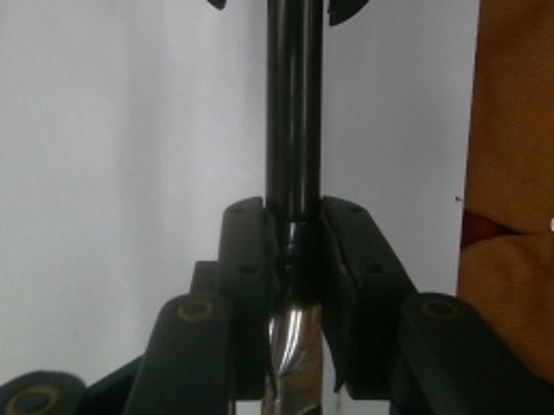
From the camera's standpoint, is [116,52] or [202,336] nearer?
[202,336]

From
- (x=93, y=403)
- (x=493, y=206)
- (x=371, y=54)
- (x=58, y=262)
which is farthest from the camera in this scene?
(x=493, y=206)

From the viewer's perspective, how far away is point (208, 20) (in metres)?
0.17

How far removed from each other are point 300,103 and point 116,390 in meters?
0.05

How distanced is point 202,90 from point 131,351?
0.09 metres

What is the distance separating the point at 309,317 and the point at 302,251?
1.3 centimetres

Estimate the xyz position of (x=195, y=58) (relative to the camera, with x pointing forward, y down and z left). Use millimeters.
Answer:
(164, -53, 29)

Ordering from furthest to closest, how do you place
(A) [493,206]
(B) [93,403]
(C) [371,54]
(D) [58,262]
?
1. (A) [493,206]
2. (C) [371,54]
3. (D) [58,262]
4. (B) [93,403]

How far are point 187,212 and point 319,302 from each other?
80mm

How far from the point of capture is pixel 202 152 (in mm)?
162

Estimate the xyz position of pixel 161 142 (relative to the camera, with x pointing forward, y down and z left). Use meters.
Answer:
(0.160, -0.023, 0.041)

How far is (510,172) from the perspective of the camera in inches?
8.99

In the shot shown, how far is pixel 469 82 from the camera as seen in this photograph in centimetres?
18.0

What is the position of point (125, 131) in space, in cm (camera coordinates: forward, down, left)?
(15.8, -2.6, 5.3)

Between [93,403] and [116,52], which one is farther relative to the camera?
[116,52]

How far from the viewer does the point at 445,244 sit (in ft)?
0.57

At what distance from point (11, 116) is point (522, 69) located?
223mm

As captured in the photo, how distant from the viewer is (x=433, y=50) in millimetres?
178

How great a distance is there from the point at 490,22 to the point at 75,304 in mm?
228

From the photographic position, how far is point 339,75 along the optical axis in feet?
0.56

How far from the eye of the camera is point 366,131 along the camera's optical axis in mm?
172

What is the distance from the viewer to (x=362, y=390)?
0.256 feet

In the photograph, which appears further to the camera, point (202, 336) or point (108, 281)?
point (108, 281)
